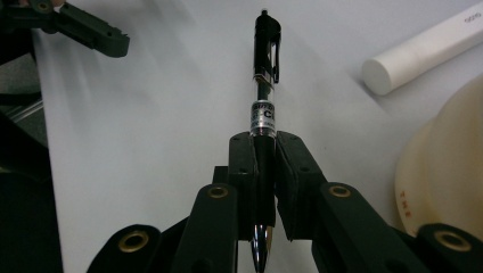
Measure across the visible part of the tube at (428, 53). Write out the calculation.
Real size: about 2.2 cm
Edge pixels: (419, 34), (435, 65)
Size in pixels = sqrt((435 - 419)^2 + (65 - 34)^2) = 35 px
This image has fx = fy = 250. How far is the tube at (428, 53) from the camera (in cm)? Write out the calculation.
Depth = focal length * real size / size in pixels = 250 * 2.2 / 35 = 15.7 cm
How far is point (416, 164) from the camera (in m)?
0.112
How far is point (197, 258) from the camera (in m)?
0.047
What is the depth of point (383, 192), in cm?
13.8
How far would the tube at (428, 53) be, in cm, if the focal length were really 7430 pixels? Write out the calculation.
Depth = focal length * real size / size in pixels = 7430 * 2.2 / 35 = 467.0 cm
